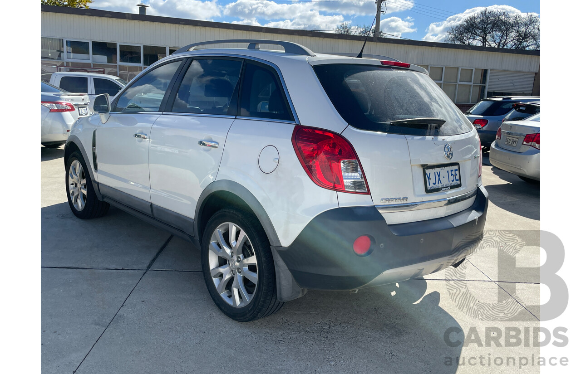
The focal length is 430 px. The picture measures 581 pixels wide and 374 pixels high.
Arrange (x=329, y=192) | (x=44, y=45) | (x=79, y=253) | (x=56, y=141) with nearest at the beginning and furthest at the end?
1. (x=329, y=192)
2. (x=79, y=253)
3. (x=56, y=141)
4. (x=44, y=45)

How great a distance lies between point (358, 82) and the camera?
8.70ft

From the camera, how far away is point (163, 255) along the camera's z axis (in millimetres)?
4043

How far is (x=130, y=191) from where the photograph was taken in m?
3.92

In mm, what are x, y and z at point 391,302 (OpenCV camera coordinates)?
(774, 883, 3324)

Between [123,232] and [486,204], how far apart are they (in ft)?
11.5

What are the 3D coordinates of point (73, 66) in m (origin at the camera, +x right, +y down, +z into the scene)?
(-8.10, -4.49, 16.19)

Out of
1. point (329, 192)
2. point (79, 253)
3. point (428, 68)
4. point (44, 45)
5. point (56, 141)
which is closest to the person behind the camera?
point (329, 192)

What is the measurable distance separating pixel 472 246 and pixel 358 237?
1.00m

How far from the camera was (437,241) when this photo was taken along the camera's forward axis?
2617mm

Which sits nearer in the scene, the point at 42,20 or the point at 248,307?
the point at 248,307

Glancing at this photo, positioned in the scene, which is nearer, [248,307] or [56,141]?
[248,307]

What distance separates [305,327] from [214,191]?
1105 mm

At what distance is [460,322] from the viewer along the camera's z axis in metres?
3.07

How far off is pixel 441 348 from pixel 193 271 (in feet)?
6.84

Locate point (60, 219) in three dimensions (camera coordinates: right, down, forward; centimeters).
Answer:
(-261, 37, 493)

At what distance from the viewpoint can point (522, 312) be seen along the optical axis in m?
3.25

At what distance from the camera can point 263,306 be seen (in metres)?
2.73

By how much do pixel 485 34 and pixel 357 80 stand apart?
58.9 m

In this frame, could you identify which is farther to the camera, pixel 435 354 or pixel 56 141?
pixel 56 141

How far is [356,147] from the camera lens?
2.39 m

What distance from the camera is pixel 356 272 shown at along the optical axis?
2422 mm

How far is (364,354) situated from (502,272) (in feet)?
6.60
